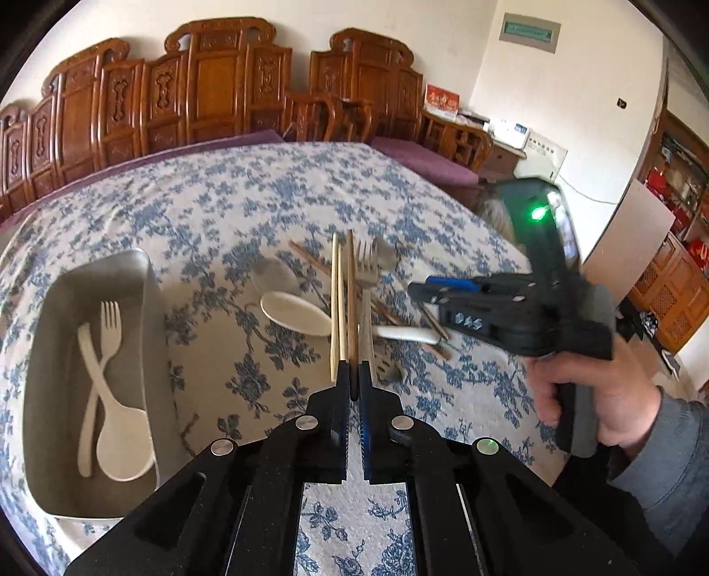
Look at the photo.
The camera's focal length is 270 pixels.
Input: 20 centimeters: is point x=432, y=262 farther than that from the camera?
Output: yes
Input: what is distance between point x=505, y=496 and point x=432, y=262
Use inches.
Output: approximately 12.1 inches
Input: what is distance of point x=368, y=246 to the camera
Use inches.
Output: approximately 12.8 inches
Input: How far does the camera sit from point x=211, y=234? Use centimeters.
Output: approximately 29.3 centimeters
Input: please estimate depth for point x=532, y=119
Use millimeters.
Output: approximately 1175 millimeters
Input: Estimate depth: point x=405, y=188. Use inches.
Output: approximately 19.5 inches
